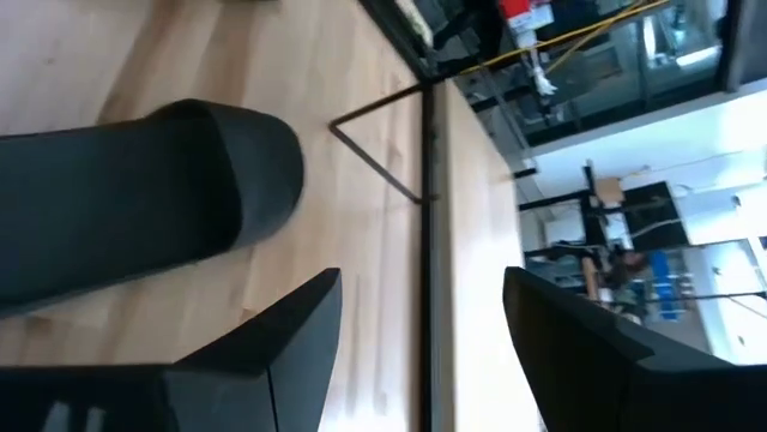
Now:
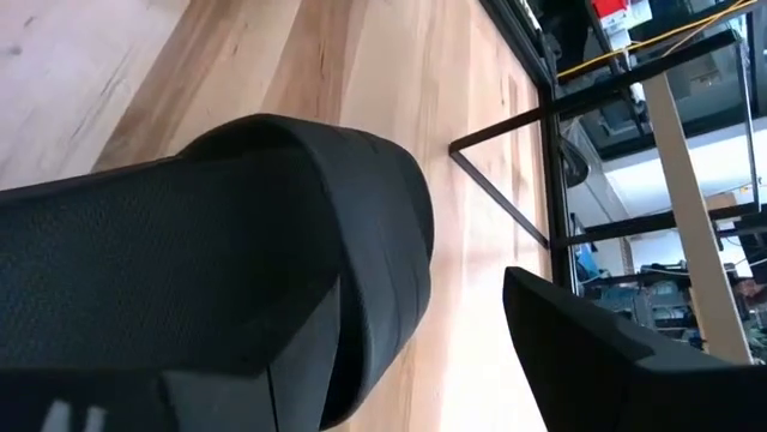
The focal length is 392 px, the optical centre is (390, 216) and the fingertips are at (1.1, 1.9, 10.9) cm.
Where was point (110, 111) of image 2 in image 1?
[99, 94]
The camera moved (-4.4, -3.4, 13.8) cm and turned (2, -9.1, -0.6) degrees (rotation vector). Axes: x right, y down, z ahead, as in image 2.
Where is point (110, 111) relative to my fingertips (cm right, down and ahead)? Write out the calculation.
In image 1: (99, 94)
Lens distortion: small
Corrected for the turn = (99, 94) rotated by (-2, 9.1, 0.6) degrees = (189, 117)
Parallax in x = 189 - 110 = 79 px
Pixels from centre = 189 - 390 = -201 px
Depth = (focal length · move right - pixels from centre · move ahead) / parallax = (392 · (-4.4) - (-201) · 13.8) / 79 = (-1724.8 - (-2773.8)) / 79 = 1049 / 79 = 13.3 cm
Right of the camera = (x - centre x) · depth / focal length = (110 - 390) · 13.3 / 392 = -9.5 cm
Down from the camera = (y - centre y) · depth / focal length = (111 - 216) · 13.3 / 392 = -3.6 cm
Offset = (right, down, depth) - fingertips = (-9.5, -3.6, 13.3) - (1.1, 1.9, 10.9) = (-10.6, -5.5, 2.4) cm
Between the fingers? no
